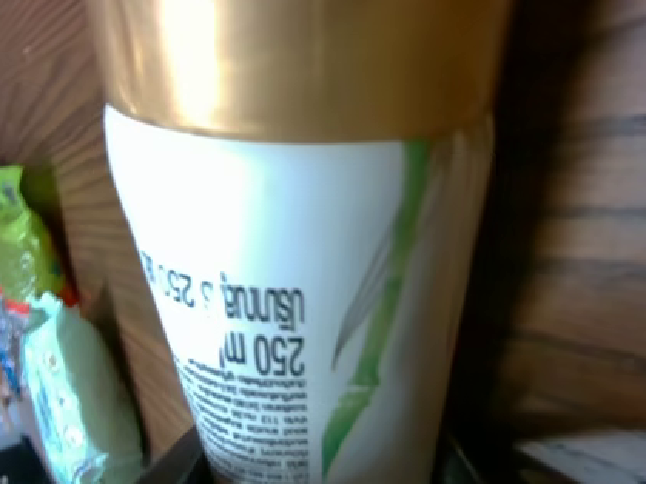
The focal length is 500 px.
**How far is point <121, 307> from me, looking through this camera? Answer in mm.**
242 mm

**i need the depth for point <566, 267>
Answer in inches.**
2.7 in

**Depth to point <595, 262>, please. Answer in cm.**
6.6 cm

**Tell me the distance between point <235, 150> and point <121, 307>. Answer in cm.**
21.3 cm

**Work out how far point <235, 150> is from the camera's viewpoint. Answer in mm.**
53 mm

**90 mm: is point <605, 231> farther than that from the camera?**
Nope

